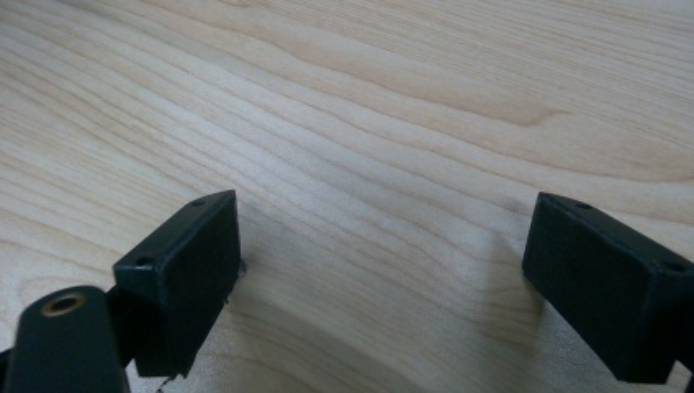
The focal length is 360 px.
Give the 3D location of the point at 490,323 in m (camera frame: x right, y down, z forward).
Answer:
(0.039, 0.034, 0.095)

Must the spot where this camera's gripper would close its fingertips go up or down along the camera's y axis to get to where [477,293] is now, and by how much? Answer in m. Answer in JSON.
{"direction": "down", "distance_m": 0.021}

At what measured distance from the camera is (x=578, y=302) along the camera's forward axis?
73 mm

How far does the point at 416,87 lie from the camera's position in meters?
0.133

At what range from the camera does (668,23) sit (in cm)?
14.8

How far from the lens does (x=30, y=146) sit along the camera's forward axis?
122mm

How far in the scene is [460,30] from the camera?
14.7 cm

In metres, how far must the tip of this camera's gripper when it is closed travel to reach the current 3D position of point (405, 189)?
0.013

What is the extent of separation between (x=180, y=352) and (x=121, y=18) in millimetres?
151

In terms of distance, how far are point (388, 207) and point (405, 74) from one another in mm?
57

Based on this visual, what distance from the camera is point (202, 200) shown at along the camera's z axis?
3.33 inches

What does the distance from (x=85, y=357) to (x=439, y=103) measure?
0.395 feet

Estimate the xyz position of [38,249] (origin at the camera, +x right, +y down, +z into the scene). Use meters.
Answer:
(-0.092, 0.016, 0.106)

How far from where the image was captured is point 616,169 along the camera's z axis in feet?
0.381

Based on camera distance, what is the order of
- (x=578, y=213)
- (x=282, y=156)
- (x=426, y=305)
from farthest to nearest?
(x=282, y=156) → (x=426, y=305) → (x=578, y=213)

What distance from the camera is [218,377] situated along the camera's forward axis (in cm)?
9.0

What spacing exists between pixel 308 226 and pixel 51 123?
10.2cm

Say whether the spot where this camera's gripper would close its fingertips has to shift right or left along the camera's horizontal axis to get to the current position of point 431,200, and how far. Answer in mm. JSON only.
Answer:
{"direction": "right", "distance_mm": 18}

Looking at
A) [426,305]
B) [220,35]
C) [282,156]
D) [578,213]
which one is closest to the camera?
[578,213]

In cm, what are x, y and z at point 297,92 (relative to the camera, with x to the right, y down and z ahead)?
(-1.8, -3.8, 13.2)

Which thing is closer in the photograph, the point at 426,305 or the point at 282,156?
the point at 426,305

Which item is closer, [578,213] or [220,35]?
[578,213]

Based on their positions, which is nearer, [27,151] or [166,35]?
[27,151]

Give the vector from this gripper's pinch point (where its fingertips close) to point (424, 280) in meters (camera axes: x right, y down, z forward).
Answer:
(0.013, 0.017, -0.012)

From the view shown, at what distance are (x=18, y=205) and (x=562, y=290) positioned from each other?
156 mm

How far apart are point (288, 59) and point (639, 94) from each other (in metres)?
0.132

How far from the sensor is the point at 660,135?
0.122 m
